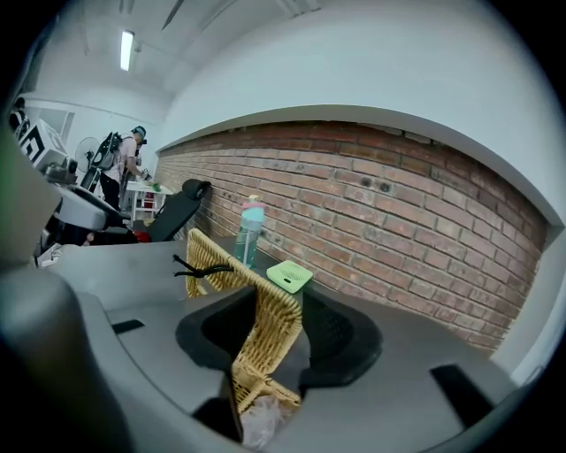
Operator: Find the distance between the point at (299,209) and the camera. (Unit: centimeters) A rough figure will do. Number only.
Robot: 58
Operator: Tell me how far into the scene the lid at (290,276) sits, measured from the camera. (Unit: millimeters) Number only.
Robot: 463
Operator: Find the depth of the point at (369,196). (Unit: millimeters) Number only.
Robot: 436
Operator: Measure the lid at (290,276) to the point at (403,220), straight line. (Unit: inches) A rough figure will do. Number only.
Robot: 18
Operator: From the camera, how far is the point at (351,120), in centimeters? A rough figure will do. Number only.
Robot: 41
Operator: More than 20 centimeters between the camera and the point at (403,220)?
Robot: Yes.
